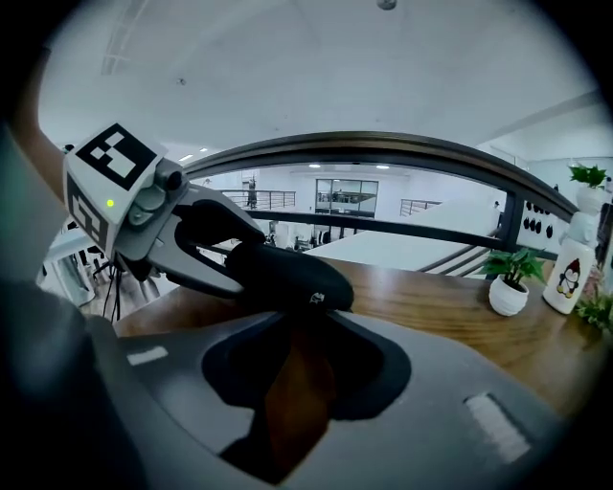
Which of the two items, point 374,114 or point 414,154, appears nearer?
point 414,154

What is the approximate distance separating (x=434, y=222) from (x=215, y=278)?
206.4 centimetres

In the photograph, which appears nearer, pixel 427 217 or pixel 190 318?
pixel 190 318

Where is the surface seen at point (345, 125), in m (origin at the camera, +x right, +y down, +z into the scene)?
(0.975, -2.886, 3.093)

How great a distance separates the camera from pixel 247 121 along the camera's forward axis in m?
2.784

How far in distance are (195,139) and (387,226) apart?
15.729 feet

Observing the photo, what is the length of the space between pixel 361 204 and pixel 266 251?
576.3 centimetres

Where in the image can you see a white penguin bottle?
(566,278)

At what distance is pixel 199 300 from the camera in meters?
0.145

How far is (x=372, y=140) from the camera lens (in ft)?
0.923

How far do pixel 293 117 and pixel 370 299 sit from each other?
13.265 feet

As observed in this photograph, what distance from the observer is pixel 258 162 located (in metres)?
0.407

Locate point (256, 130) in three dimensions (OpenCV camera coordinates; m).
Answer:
(-1.352, -2.868, 3.206)

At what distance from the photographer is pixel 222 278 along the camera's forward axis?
4.43 inches

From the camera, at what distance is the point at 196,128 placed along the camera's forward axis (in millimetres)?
2470

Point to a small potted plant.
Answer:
[507,287]

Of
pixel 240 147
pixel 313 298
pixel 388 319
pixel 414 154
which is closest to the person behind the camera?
pixel 313 298

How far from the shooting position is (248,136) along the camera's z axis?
3.393m

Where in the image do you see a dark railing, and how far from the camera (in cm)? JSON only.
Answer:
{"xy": [383, 153], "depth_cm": 28.6}

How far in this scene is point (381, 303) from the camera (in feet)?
0.507
